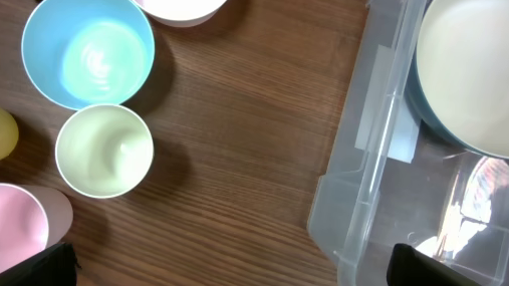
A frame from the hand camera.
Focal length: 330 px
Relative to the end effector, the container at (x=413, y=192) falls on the right.
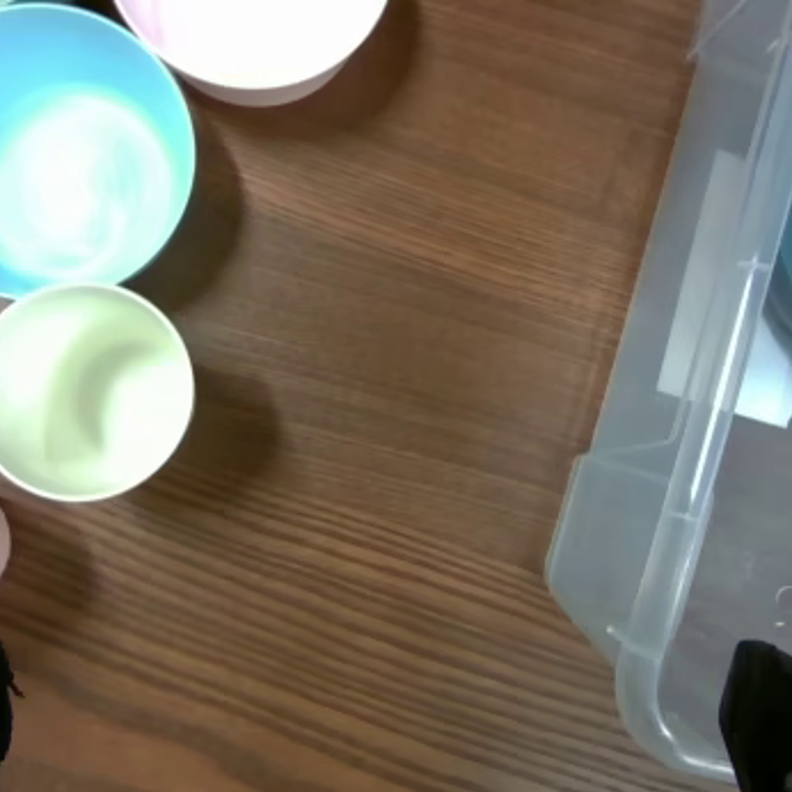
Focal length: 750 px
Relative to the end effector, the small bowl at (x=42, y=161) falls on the left.
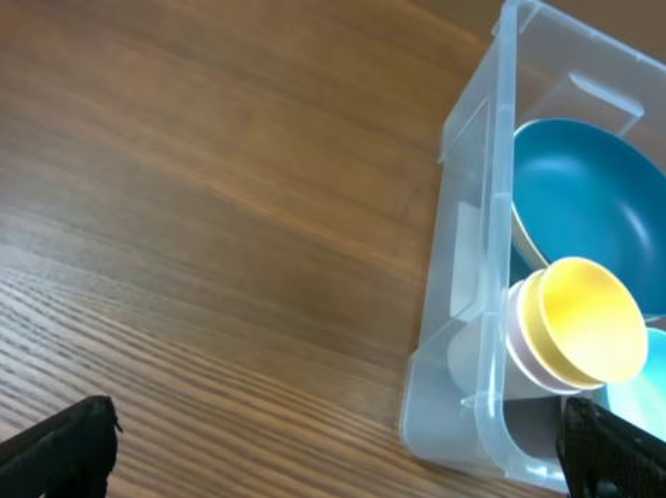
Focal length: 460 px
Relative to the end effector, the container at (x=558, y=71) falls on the right.
